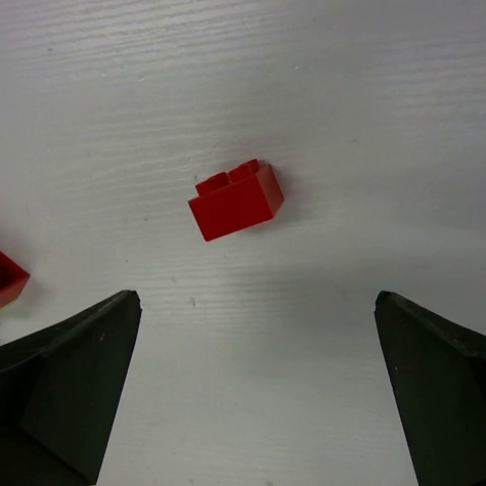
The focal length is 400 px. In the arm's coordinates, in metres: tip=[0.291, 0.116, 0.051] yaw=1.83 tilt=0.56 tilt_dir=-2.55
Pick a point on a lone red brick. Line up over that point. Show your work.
Lone red brick: at (236, 200)
Spot straight below the gripper: (278, 251)
Error right in the image ~ -0.012 m
Error up in the image ~ 0.032 m
Image right, in the arm's axes = (cos(yaw), sin(yaw)) = (cos(1.83), sin(1.83)) = (-0.256, 0.967)
Image up, in the arm's axes = (-sin(yaw), cos(yaw)) = (-0.967, -0.256)
Move = error right * image right + error up * image up = -0.012 * (-0.256, 0.967) + 0.032 * (-0.967, -0.256) = (-0.028, -0.020) m
New position = tip + move = (0.291, 0.116) + (-0.028, -0.020) = (0.263, 0.096) m
Distance to move = sqrt((-0.028)**2 + (-0.020)**2) = 0.034 m
Lined up before the move (within 0.02 m)? 0.034 >= 0.02, so no
